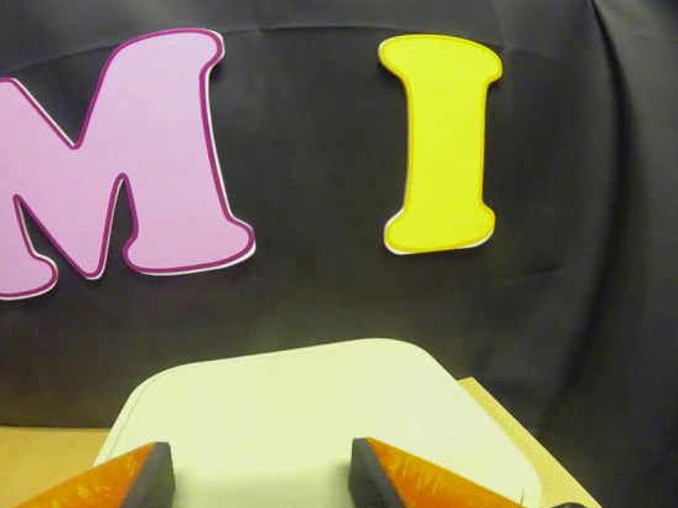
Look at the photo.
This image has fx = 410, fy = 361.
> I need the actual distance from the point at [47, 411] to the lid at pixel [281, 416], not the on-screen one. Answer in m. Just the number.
0.560
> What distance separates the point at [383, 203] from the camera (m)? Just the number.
0.447
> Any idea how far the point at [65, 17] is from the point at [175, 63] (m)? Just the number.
0.156
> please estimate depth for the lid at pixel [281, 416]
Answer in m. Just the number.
0.186
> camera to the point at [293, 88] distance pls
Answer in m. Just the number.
0.376
